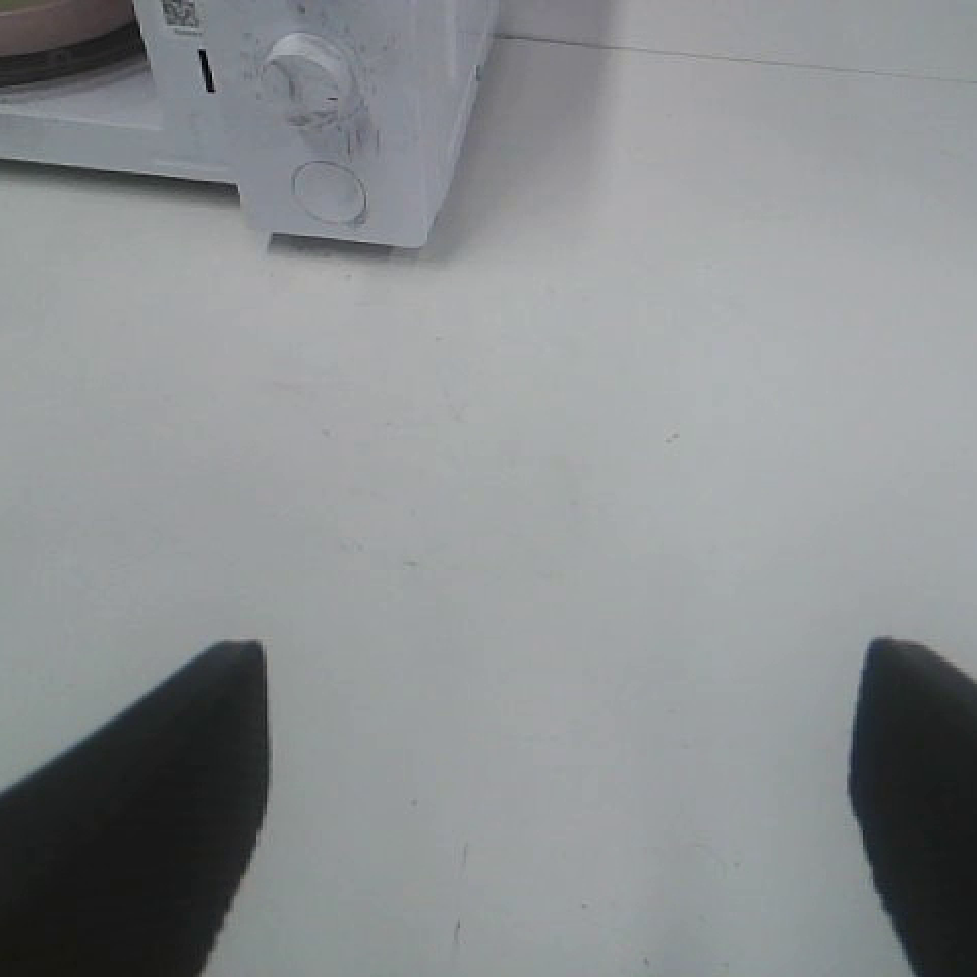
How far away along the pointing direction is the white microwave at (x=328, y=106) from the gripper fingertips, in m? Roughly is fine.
0.36m.
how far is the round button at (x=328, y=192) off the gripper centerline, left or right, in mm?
Left 106mm.
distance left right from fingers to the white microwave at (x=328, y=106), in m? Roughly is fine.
Left 0.09m.
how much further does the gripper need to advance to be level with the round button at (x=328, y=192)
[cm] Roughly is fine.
41cm.
